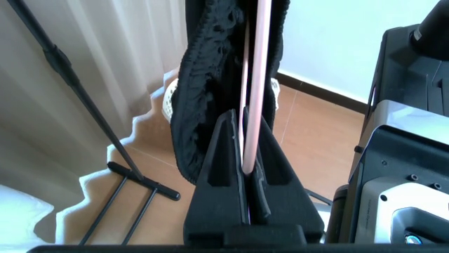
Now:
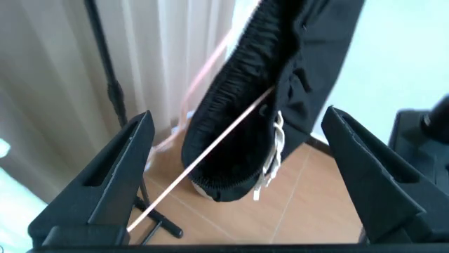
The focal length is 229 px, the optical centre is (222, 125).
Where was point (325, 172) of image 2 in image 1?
[313, 113]
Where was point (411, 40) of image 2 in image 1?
out of view
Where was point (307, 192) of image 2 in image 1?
[297, 135]
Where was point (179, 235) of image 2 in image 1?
[176, 198]
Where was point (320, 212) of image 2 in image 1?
[311, 152]
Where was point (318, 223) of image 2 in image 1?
[310, 163]
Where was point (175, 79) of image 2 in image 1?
[139, 38]
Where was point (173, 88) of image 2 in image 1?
[139, 49]
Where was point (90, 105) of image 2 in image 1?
[44, 82]
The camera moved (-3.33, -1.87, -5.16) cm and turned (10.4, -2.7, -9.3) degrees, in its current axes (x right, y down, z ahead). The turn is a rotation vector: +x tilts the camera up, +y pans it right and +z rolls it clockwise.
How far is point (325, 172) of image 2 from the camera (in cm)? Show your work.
In image 1: (313, 113)
Lens distortion: small
With the camera's turn undone = (313, 113) rotated by (-10.4, 2.7, 9.3) degrees = (324, 171)
Parallax in x = 324 − 325 = -1 px, too small to triangulate
Depth by eye ≈ 141.1 cm
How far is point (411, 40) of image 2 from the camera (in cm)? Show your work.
In image 1: out of view, so can't triangulate
Depth by eye ≈ 90.0 cm
